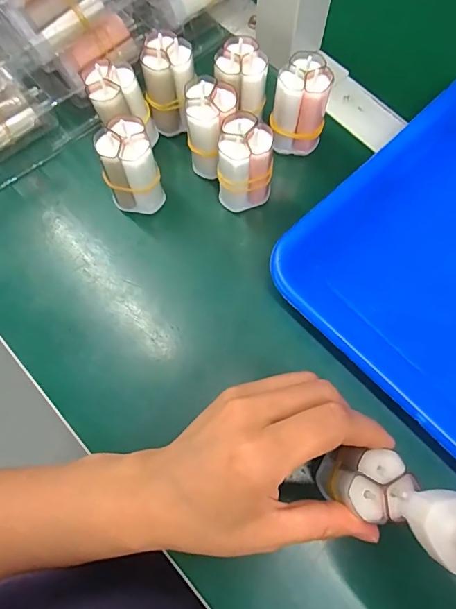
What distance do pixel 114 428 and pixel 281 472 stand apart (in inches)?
5.14

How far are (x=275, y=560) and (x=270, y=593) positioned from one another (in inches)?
0.66

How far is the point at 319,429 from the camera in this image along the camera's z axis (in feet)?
0.59

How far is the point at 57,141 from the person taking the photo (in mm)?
330

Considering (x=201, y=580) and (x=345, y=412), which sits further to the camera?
(x=201, y=580)

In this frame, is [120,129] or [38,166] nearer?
[120,129]

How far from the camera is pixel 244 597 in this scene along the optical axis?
9.63 inches

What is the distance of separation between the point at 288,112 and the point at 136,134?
0.10 m

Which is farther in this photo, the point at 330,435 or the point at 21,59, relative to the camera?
the point at 21,59

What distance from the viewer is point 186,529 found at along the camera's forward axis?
0.20 metres

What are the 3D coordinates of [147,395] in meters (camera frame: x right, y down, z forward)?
(-0.053, 0.060, 0.277)

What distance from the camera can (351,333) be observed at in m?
0.28

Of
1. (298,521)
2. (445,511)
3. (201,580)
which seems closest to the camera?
(445,511)

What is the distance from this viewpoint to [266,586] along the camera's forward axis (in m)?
0.25

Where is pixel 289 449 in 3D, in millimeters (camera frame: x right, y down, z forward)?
(26, 62, 180)

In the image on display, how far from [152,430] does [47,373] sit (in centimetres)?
8.0

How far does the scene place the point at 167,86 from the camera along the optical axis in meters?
0.29

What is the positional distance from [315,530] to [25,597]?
0.14 metres

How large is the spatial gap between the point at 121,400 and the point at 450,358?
0.722ft

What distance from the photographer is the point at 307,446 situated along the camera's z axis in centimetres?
18.1

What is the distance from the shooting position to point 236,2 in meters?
0.36

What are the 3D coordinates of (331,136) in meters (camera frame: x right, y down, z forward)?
(0.082, -0.133, 0.333)

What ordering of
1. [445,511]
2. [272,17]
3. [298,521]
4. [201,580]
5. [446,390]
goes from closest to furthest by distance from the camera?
1. [445,511]
2. [298,521]
3. [201,580]
4. [446,390]
5. [272,17]
